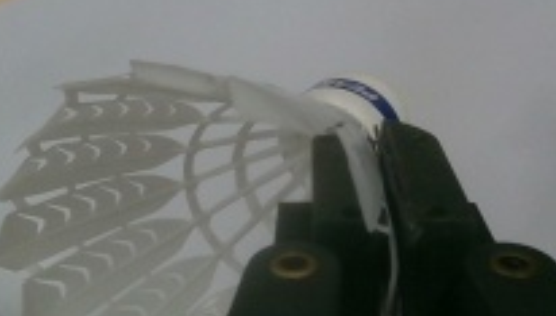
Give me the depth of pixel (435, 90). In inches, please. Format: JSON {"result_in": 17.6}
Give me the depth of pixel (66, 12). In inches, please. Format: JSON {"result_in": 16.1}
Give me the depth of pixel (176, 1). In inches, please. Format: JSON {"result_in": 17.0}
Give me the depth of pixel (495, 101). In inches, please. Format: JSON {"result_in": 17.9}
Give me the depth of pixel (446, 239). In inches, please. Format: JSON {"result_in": 3.0}
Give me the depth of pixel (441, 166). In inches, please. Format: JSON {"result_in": 3.7}
